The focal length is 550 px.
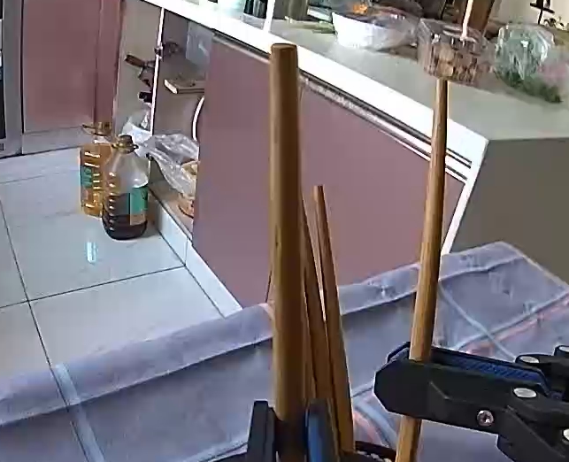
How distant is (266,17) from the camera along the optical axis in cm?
129.5

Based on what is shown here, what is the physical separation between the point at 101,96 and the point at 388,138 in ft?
5.713

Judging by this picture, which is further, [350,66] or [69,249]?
[69,249]

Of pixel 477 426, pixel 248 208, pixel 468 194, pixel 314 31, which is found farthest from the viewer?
pixel 248 208

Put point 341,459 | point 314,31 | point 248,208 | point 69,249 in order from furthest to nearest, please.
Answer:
1. point 69,249
2. point 248,208
3. point 314,31
4. point 341,459

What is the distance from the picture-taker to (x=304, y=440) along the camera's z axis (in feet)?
0.363

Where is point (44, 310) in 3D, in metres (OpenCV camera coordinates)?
(-0.681, 0.215, 1.431)

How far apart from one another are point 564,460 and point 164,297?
153.0 cm

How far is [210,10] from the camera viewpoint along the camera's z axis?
1257 millimetres

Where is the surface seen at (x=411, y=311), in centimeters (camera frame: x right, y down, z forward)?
(10.9, 6.9, 45.8)

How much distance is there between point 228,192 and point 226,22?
1.386 feet

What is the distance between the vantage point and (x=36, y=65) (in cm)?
203.7

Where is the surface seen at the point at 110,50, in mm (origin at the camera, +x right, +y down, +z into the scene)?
(-711, -750, 2082)

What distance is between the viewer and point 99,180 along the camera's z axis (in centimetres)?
179.3

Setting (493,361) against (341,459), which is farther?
(493,361)

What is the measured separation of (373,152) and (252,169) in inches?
16.62

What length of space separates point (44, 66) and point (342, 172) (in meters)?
1.670

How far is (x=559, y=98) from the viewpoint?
1037 mm

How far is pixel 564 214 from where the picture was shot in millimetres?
913

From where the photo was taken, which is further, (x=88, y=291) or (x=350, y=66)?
(x=88, y=291)

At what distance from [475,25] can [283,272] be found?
1206mm

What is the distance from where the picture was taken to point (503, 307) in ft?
1.619

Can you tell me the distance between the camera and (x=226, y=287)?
4.870 feet
